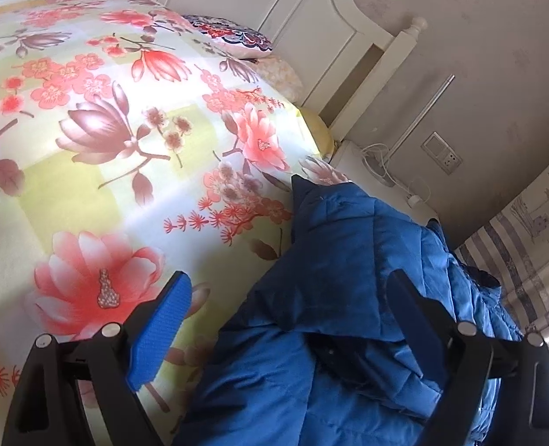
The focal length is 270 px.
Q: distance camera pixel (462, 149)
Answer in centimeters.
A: 82.2 centimeters
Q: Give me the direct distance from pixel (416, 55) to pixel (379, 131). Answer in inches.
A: 13.0 inches
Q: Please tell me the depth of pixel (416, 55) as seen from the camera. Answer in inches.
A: 28.2 inches
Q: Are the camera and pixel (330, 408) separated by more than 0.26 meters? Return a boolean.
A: false
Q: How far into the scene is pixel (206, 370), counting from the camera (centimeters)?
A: 10.9 centimeters
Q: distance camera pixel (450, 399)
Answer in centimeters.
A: 4.3 centimeters
